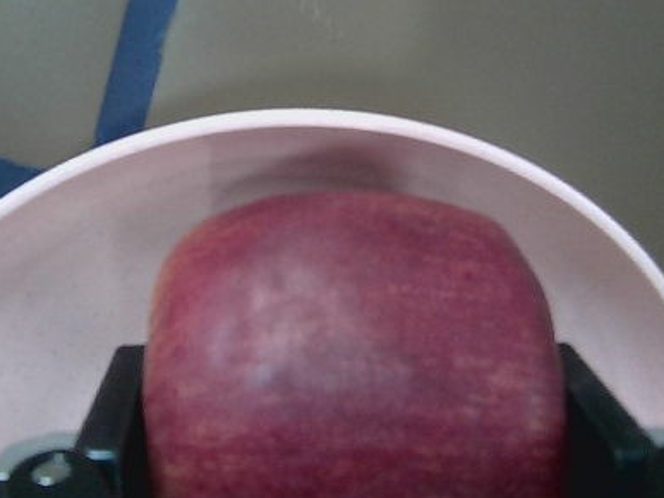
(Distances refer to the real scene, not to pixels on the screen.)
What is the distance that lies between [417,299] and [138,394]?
0.048 m

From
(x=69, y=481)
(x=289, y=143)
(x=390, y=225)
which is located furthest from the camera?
(x=289, y=143)

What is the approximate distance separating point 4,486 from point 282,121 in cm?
7.7

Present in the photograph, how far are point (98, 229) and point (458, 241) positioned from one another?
0.075m

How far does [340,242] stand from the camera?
0.131 meters

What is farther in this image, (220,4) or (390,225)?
(220,4)

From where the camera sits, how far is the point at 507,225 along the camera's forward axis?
17.5 centimetres

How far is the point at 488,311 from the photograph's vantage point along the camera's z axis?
130 mm

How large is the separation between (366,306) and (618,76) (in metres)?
0.095

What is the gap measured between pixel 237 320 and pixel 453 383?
1.33 inches

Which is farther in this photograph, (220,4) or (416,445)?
(220,4)

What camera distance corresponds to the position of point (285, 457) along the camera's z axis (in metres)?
0.118

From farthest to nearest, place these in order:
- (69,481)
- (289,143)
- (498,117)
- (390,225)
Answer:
(498,117)
(289,143)
(390,225)
(69,481)

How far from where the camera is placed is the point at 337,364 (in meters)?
0.120

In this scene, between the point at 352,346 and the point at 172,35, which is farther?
the point at 172,35

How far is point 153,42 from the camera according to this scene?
0.164m

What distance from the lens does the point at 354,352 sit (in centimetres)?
12.1

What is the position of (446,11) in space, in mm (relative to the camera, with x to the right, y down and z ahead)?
(25, -51, 171)

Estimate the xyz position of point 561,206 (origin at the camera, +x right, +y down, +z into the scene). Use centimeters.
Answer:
(4.6, -0.9, 16.4)

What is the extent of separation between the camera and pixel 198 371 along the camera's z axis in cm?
12.3

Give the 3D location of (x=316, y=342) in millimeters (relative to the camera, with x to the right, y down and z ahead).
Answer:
(-2, 14, 121)

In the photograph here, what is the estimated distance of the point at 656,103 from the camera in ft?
0.608
